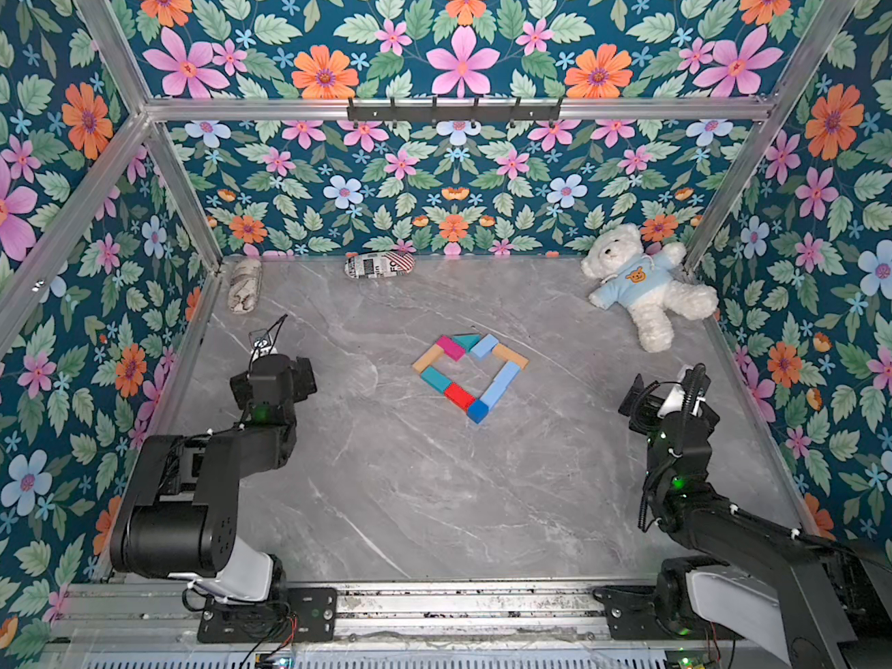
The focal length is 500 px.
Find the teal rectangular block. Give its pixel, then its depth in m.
(432, 375), 1.017 m
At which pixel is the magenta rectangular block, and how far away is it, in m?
(451, 348), 1.050 m
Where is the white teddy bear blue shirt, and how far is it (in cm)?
(635, 276), 107.2 cm
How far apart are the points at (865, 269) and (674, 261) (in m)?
0.329
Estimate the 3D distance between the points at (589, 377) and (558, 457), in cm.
18.7
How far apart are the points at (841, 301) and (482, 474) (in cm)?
66.4
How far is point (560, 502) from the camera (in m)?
0.862
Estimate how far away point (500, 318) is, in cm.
111.3
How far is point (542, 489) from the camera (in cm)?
87.5
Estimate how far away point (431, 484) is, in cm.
88.4
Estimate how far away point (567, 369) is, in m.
1.029
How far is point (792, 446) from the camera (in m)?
0.936
